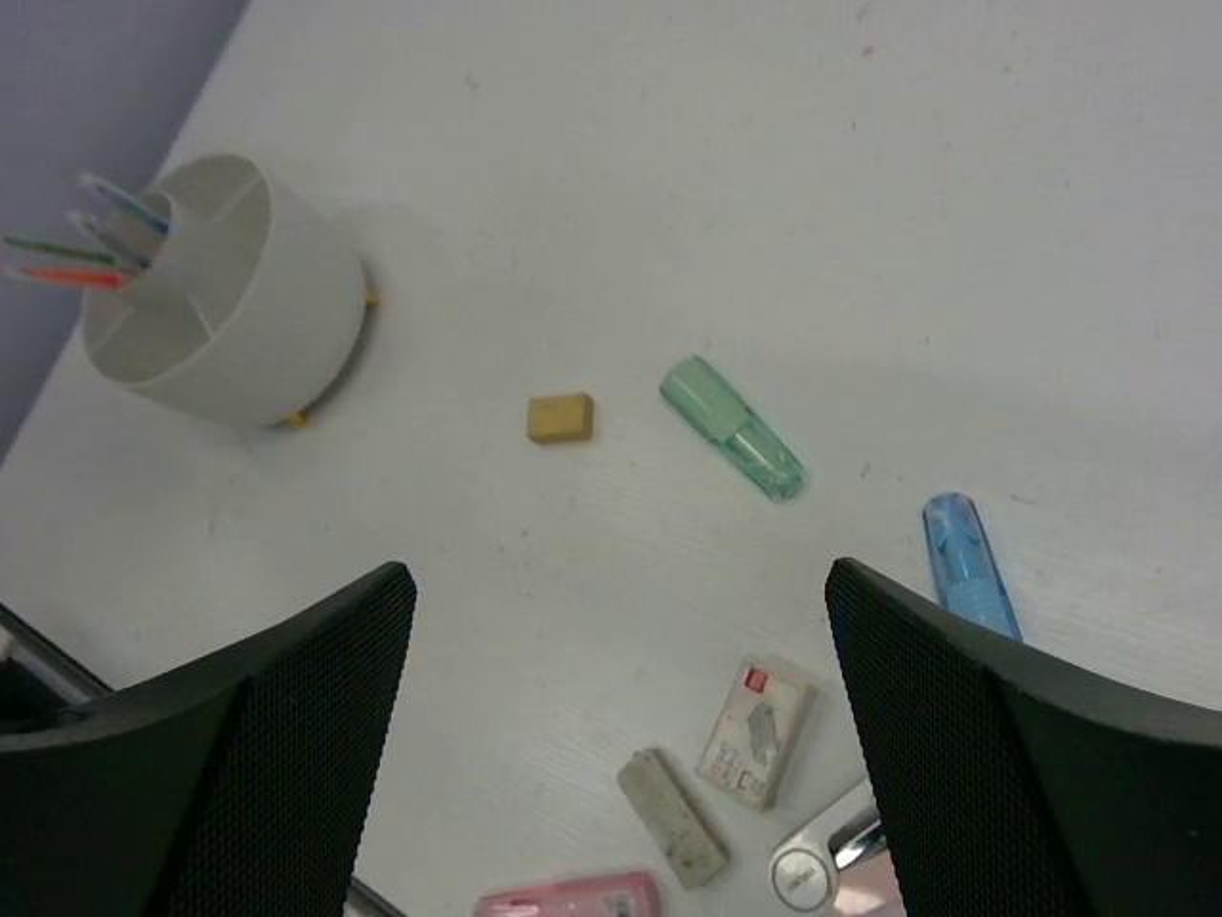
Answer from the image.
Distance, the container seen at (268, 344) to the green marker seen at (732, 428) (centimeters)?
25.4 cm
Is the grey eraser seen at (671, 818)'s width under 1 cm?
no
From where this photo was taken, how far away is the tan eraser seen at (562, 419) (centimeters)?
38.6 cm
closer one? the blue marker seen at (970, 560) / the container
the blue marker
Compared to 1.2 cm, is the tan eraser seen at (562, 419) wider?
yes
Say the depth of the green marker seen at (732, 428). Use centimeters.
34.7 cm
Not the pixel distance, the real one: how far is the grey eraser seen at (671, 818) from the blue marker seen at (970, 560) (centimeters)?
16.0 cm
